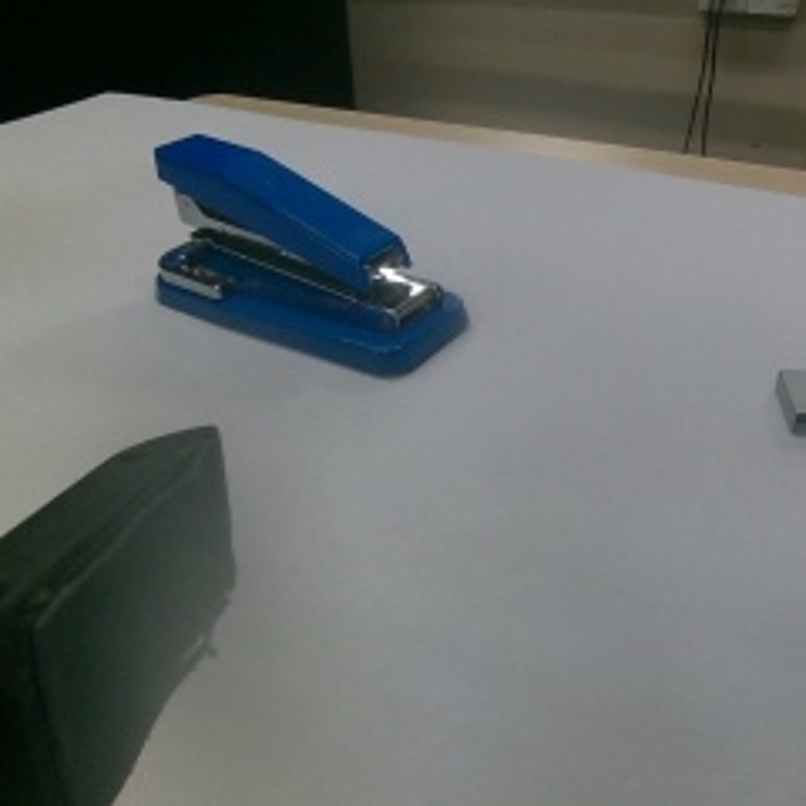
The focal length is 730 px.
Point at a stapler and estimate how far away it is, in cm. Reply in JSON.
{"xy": [290, 273], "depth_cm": 27.3}
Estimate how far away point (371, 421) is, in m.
0.23
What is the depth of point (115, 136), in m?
0.50
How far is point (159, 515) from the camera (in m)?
0.07
